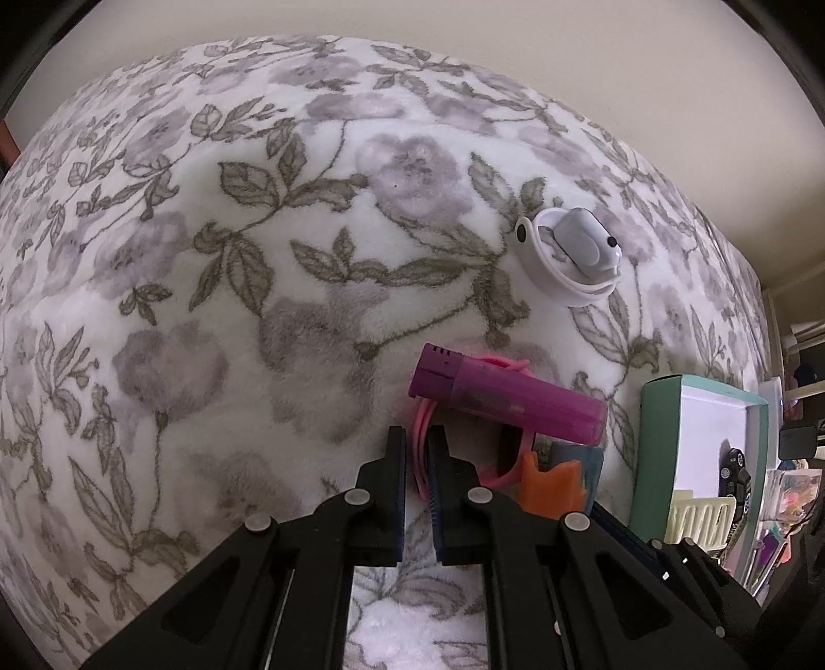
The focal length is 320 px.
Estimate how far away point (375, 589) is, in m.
0.108
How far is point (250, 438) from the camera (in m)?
0.114
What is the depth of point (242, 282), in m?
0.127
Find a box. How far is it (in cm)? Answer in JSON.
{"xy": [677, 445], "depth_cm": 11.6}
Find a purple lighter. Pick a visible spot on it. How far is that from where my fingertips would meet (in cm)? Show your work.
Where the fingertips would meet: at (410, 436), depth ≈ 13.1 cm
Purple lighter: at (471, 385), depth ≈ 10.8 cm
Ahead = object depth − fingertip depth = 10.8 − 13.1 = -2.3 cm
Right of the fingertips ≈ 2.1 cm
Down from the fingertips ≈ -2.4 cm
Total distance = √(ahead² + right² + down²) = √((-2.3)² + 2.1² + (-2.4)²) = 3.9 cm
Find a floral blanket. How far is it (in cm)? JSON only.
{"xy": [238, 236], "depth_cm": 13.0}
